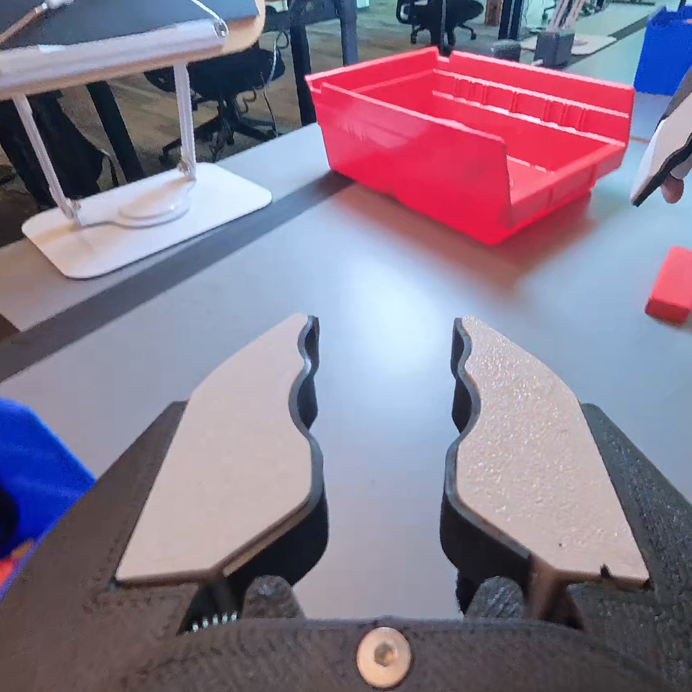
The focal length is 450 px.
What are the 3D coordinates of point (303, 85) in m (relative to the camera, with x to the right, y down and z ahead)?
(-0.190, -1.372, 2.398)

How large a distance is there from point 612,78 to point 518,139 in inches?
18.58

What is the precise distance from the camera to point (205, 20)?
0.41 metres

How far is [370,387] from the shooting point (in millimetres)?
308

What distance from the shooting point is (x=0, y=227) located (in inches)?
81.71

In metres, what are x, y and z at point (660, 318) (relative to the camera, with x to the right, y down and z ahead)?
(0.252, -0.022, 0.330)

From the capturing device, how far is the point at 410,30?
4690mm

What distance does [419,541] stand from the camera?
0.23 meters

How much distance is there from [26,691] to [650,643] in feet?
0.24

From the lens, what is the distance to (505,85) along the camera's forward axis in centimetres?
53.4

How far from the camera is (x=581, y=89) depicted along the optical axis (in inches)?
18.18

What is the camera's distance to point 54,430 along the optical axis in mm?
306

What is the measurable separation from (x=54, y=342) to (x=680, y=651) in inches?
16.34

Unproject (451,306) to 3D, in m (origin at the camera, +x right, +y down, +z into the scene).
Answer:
(0.092, -0.033, 0.363)

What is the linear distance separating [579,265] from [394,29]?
5586 mm

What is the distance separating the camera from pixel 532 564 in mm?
61
